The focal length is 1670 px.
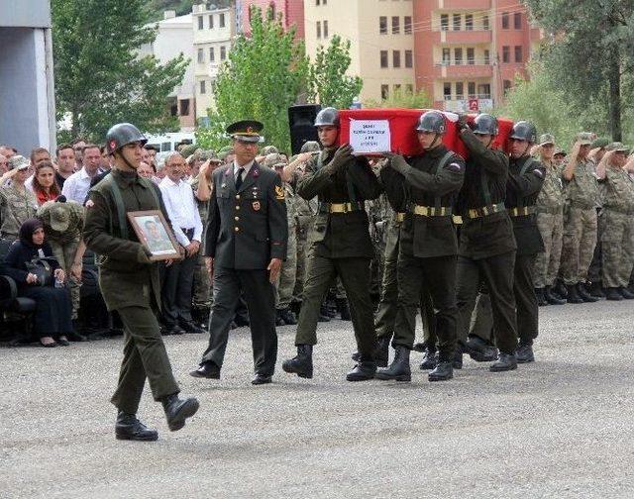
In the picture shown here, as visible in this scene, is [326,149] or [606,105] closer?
[326,149]

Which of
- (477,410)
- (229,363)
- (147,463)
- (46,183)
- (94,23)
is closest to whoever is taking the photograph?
(147,463)

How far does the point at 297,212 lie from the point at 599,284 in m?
5.05

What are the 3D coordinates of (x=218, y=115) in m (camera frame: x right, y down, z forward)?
(-4.02, -5.47, 68.12)

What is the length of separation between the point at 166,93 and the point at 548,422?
5324cm

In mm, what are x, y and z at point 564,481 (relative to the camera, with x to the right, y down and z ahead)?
(1312, 1233, 8875)

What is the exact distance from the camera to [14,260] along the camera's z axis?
53.9 ft

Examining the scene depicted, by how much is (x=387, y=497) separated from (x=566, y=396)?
12.6ft

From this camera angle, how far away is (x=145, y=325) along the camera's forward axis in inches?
416

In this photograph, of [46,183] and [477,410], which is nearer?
[477,410]

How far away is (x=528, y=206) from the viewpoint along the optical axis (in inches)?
579

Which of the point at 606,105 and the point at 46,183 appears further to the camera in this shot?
the point at 606,105

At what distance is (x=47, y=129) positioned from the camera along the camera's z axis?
2642 cm

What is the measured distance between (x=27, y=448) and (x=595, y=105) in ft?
120

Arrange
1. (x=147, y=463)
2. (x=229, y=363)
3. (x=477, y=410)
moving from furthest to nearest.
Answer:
(x=229, y=363)
(x=477, y=410)
(x=147, y=463)

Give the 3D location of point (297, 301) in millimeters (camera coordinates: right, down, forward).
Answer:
(-222, 598, 19234)

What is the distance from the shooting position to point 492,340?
1490 cm

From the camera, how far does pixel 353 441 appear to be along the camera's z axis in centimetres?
1027

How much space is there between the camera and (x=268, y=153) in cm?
1947

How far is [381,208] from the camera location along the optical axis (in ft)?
60.3

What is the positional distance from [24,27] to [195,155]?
25.2 ft

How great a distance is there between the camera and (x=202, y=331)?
17.9 metres

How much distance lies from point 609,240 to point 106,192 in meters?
12.7
